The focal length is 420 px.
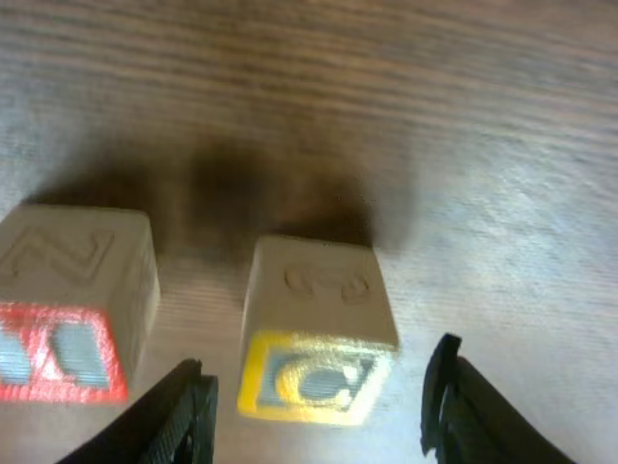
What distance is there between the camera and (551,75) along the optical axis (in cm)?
8.2

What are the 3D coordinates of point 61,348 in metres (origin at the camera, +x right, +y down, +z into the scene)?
(-0.046, 0.022, 0.076)

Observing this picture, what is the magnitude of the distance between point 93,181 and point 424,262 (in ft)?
0.27

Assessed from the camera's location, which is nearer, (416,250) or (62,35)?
(62,35)

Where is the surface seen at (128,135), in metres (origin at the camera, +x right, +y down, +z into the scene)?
(-0.038, -0.020, 0.085)

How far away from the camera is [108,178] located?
0.298 feet

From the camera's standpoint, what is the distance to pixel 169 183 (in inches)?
3.64

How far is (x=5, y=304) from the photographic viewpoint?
2.73 inches

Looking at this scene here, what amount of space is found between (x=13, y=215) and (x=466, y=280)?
0.11 meters

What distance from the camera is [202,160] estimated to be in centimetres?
9.0

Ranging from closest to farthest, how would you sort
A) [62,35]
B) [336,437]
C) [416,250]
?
[62,35], [416,250], [336,437]

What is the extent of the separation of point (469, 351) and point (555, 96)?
81mm

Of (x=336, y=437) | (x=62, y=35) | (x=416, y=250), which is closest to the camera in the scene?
(x=62, y=35)

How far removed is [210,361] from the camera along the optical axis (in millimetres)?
131

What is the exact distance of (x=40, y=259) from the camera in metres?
0.08

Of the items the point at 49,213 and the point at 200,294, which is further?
the point at 200,294

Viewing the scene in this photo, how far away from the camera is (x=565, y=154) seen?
0.305 ft

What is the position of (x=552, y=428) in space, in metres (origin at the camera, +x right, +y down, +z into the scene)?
(0.096, 0.077, 0.166)

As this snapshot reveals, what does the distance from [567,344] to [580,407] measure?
0.04 meters

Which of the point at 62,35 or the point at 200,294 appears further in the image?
the point at 200,294

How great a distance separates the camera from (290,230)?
102 millimetres

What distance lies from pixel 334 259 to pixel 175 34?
0.06m

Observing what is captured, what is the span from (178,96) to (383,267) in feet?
0.21
